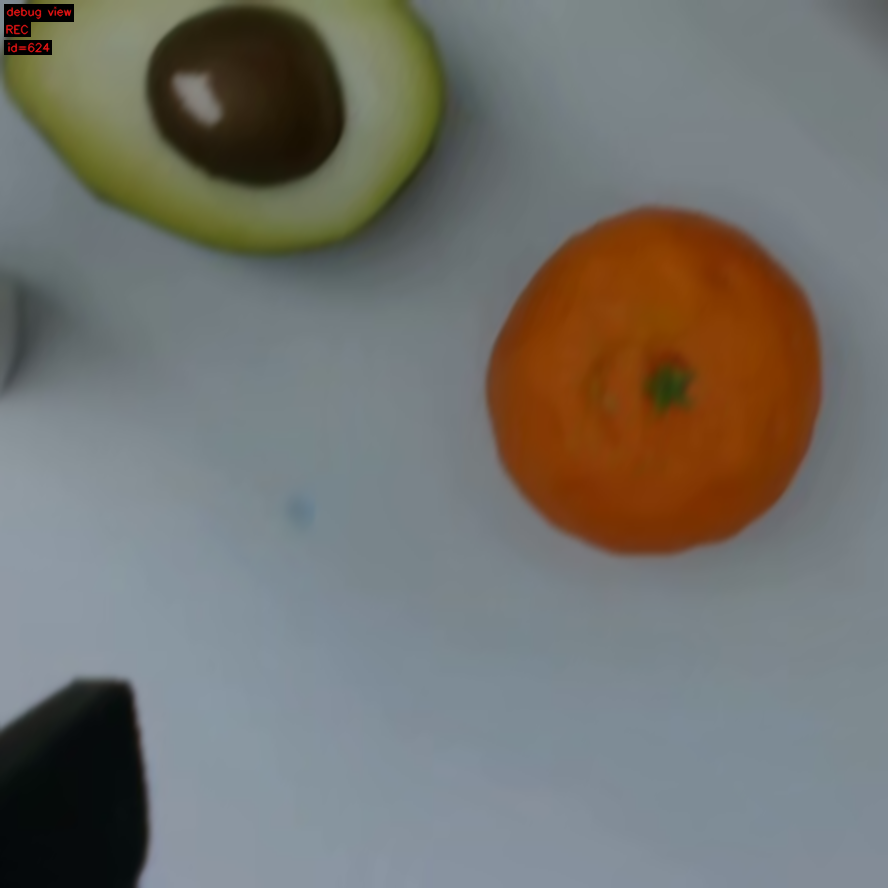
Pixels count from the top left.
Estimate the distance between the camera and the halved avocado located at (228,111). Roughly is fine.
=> I'd estimate 216 mm.
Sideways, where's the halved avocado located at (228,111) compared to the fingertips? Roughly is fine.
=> 66 mm left, more or less.
